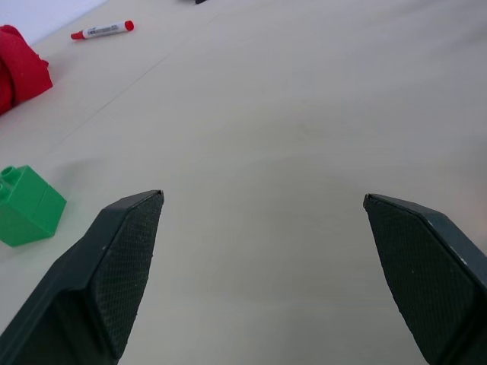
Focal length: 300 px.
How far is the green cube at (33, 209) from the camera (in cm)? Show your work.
Physical size ~ 5.0 cm
Edge pixels: (33, 169), (33, 240)
Size in pixels = 240 - 169 = 71 px
Distance from the camera = focal length * physical size / size in pixels = 300 * 5.0 / 71 = 21.1 cm
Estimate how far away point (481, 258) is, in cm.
6.2
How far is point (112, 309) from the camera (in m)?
0.06
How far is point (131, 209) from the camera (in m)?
0.08
